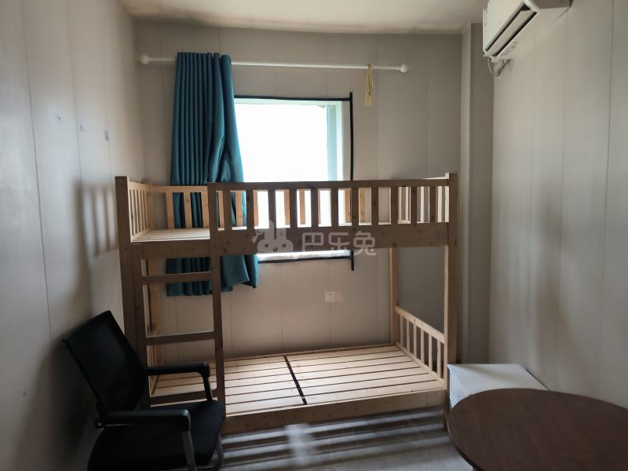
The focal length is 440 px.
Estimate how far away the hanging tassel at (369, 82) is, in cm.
349.4
